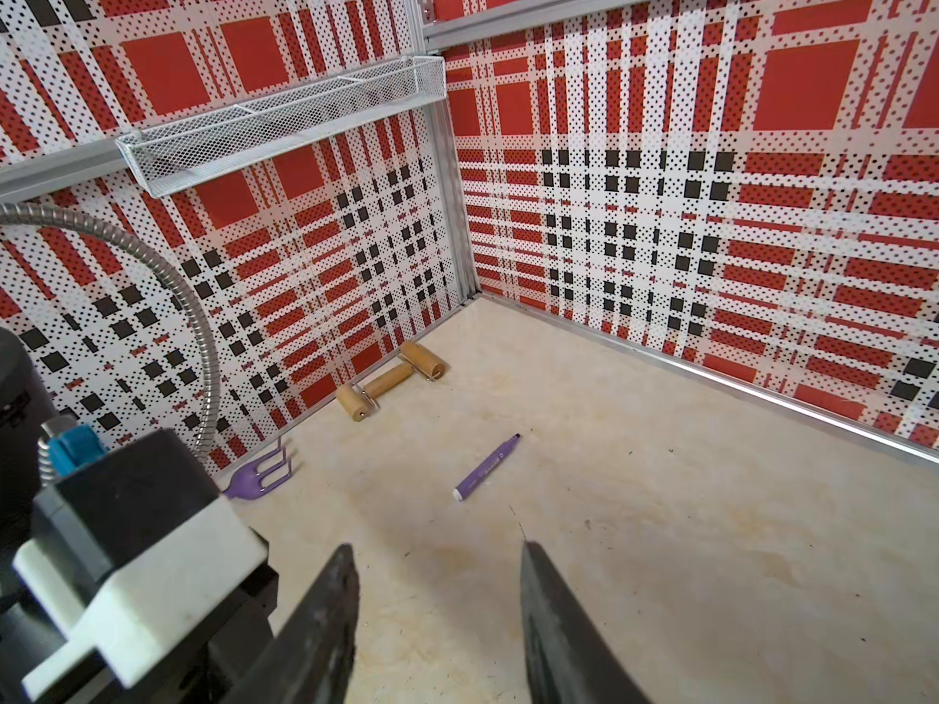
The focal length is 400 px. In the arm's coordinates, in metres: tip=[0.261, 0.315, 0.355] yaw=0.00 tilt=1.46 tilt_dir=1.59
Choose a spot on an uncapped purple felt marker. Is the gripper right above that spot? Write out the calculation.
Uncapped purple felt marker: pixel (485, 468)
Going straight down, the gripper lands: below the picture
Error right in the picture ≈ 0.000 m
Error up in the picture ≈ 0.302 m
Picture right, in the arm's axes = (cos(yaw), sin(yaw)) = (cos(0.00), sin(0.00)) = (1.000, 0.000)
Picture up, in the arm's axes = (-sin(yaw), cos(yaw)) = (0.000, 1.000)
Move = error right · picture right + error up · picture up = 0.000 · (1.000, 0.000) + 0.302 · (0.000, 1.000) = (0.000, 0.302) m
New position = tip + move = (0.261, 0.315) + (0.000, 0.302) = (0.261, 0.617) m
Distance to move = √(0.000² + 0.302²) = 0.302 m
Lined up (within 0.02 m)? 0.302 ≥ 0.02, so no
